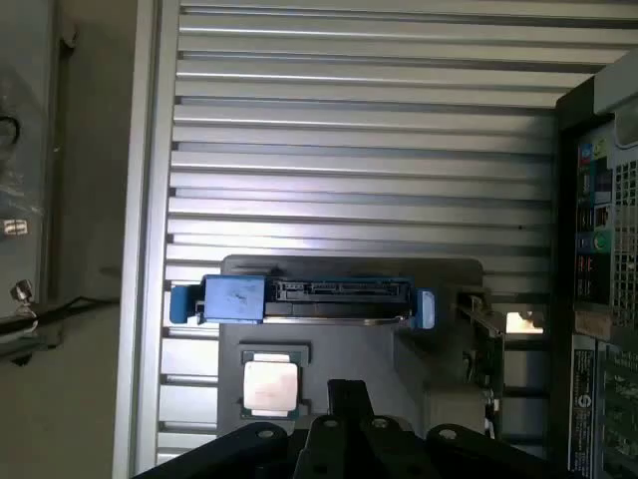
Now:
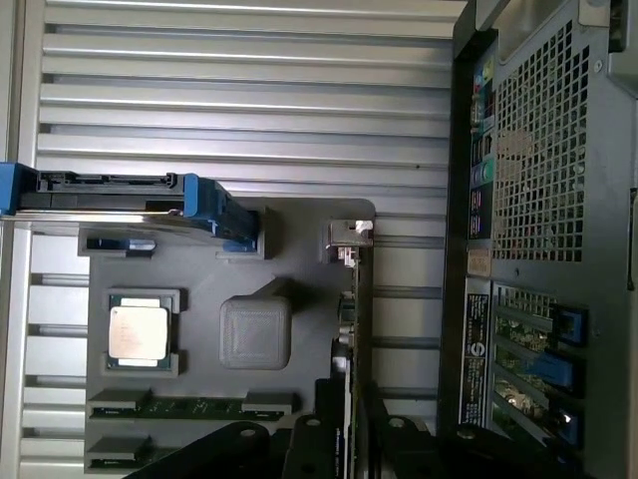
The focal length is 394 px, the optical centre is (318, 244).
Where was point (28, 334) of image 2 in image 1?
[160, 383]
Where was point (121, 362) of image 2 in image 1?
[254, 413]
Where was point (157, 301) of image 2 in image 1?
[287, 357]
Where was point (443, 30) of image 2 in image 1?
[544, 100]
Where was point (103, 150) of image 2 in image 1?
[227, 212]
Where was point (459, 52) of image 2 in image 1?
[566, 126]
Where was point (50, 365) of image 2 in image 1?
[182, 412]
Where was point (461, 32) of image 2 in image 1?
[571, 111]
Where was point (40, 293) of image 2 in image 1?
[171, 346]
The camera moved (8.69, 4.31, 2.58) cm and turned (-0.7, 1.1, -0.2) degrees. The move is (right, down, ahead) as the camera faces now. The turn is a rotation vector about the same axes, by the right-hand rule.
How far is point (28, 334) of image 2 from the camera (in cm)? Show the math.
Match in image 1: (160, 383)
Lens distortion: small
Corrected for the turn = (160, 383) rotated by (0.7, -1.1, 0.2) degrees = (151, 378)
Disparity in x = 151 - 28 = 123 px
Pixels from centre = 151 - 318 = -167 px
Depth = (focal length × move right - pixels from centre × move ahead) / disparity = (394 × 8.69 - (-167) × 2.58) / 123 = (3423.86 - (-430.86)) / 123 = 3854.72 / 123 = 31.3 cm
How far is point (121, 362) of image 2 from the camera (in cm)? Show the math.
Match in image 1: (254, 413)
Lens distortion: small
Corrected for the turn = (254, 413) rotated by (0.7, -1.1, 0.2) degrees = (246, 408)
Disparity in x = 246 - 121 = 125 px
Pixels from centre = 246 - 318 = -72 px
Depth = (focal length × move right - pixels from centre × move ahead) / disparity = (394 × 8.69 - (-72) × 2.58) / 125 = (3423.86 - (-185.76)) / 125 = 3609.62 / 125 = 28.9 cm
